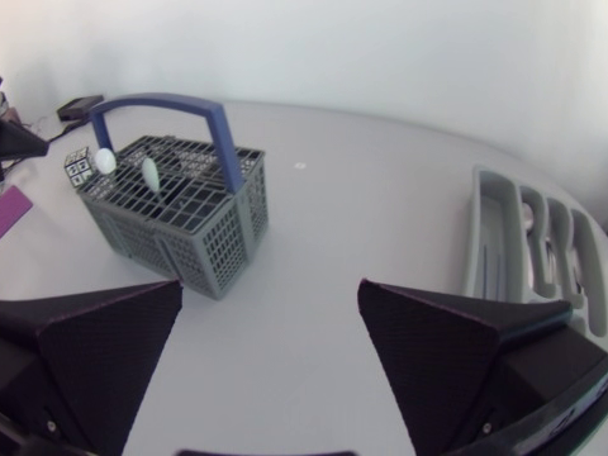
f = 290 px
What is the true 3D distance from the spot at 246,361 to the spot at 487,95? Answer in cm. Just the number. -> 72.4
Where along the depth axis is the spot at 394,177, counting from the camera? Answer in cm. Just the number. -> 49.5
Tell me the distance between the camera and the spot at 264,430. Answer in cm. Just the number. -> 22.4
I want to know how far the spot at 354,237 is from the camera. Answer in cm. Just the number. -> 39.7
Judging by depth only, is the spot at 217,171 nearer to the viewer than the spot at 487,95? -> yes
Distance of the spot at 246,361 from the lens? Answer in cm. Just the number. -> 27.5
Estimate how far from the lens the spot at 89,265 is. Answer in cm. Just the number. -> 35.0
